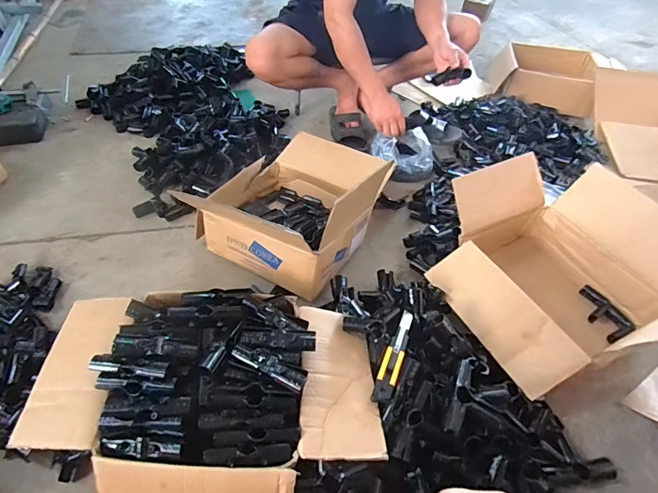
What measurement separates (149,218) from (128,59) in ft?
4.20

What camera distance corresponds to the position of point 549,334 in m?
0.86

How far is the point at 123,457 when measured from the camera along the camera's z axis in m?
0.62

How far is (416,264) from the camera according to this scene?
3.589 ft

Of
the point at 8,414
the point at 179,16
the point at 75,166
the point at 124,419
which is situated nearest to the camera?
the point at 124,419

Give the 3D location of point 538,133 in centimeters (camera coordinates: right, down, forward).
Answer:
(73.3, -41.2, 152.8)

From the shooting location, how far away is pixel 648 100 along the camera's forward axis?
175.2 cm

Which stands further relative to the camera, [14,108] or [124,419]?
[14,108]

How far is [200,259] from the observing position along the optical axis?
3.372 feet

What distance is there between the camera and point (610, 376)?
98.4cm

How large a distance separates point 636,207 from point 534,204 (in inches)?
7.67

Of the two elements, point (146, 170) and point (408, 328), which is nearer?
point (408, 328)

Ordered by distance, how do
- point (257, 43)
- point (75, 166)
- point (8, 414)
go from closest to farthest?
point (8, 414)
point (257, 43)
point (75, 166)

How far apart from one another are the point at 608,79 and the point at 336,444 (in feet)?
6.29

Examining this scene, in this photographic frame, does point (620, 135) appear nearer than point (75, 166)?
No

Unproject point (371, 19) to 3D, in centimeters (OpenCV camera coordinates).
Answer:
(14.9, -82.5, 144.6)

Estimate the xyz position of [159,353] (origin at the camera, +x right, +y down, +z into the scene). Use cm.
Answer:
(-28.1, 17.4, 66.5)

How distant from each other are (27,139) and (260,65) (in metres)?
0.83

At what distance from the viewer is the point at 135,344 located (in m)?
0.66

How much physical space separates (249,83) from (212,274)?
3.210 feet

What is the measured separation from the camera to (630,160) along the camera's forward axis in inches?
60.65

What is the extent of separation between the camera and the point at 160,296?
2.611 ft

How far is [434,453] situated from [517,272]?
0.61 metres
